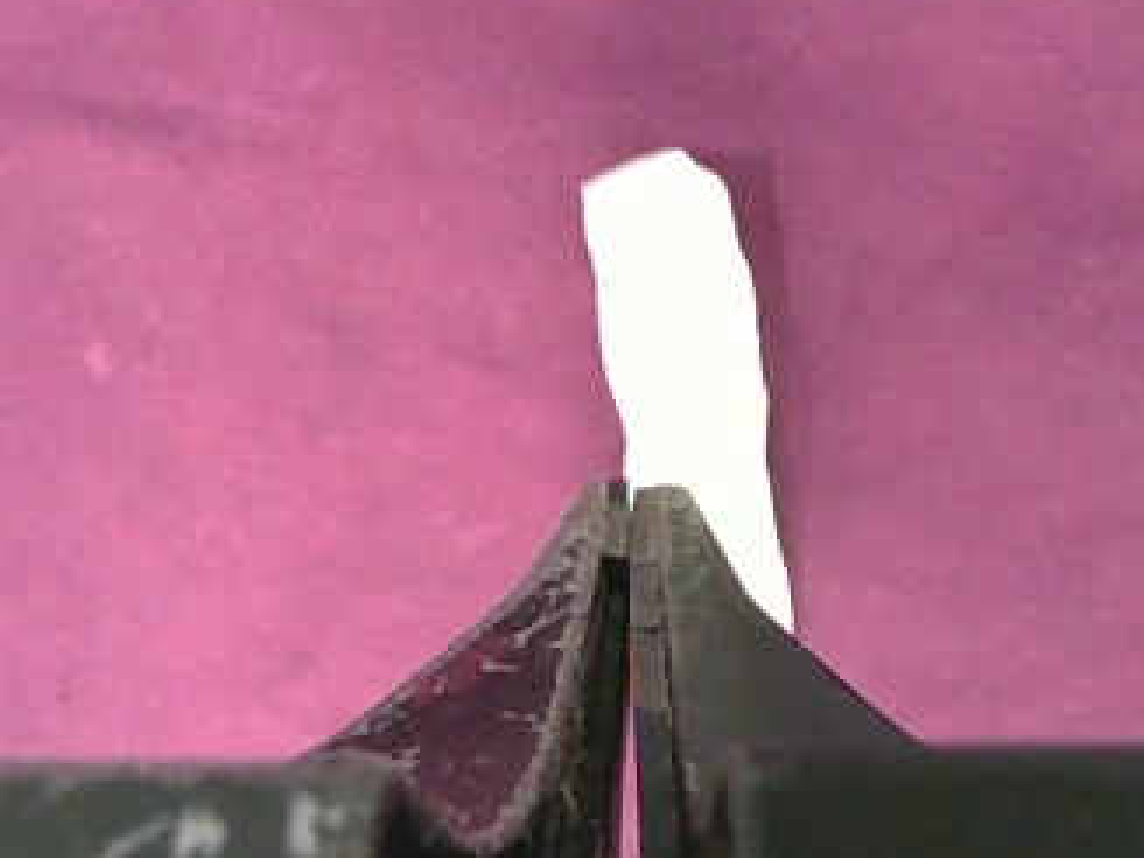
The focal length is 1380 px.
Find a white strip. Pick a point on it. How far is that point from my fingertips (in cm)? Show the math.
Where the fingertips would meet: at (637, 513), depth: about 14.9 cm
White strip: at (676, 299), depth: about 16.4 cm
Ahead = object depth - fingertip depth = 16.4 - 14.9 = 1.5 cm
Right of the fingertips: about 0.4 cm
Down from the fingertips: about -2.3 cm
Straight-line distance = sqrt(ahead^2 + right^2 + down^2) = sqrt(1.5^2 + 0.4^2 + (-2.3)^2) = 2.8 cm
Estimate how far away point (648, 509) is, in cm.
13.8
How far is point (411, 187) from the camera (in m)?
0.17
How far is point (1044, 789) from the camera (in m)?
0.03
